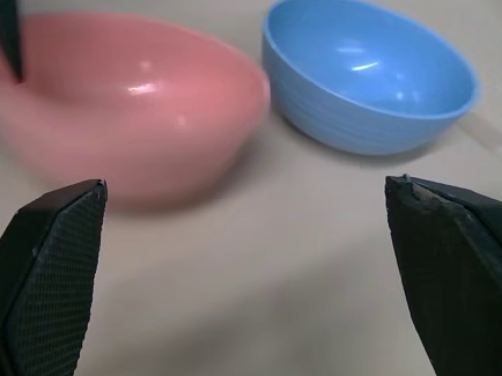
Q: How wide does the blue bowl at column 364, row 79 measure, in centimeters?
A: 11 cm.
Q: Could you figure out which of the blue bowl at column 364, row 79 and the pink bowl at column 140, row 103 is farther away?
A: The blue bowl.
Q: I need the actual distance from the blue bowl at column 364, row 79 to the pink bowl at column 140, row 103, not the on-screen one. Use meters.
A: 0.16 m.
